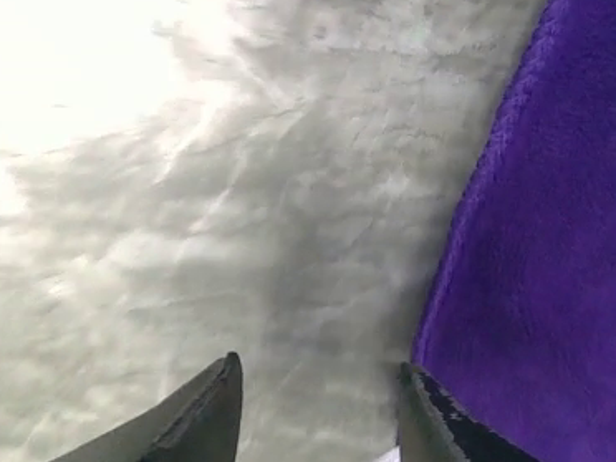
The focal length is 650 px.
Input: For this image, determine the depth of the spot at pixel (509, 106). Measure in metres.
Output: Around 0.138 m.
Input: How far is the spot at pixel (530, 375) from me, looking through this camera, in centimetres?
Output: Its depth is about 17.7 cm.
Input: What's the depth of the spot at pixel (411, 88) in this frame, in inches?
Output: 5.5 in.
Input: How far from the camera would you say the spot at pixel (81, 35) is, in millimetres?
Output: Around 133 mm.
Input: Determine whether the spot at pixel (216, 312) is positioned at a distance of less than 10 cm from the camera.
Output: no
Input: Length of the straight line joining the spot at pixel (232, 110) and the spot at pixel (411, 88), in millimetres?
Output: approx 38 mm
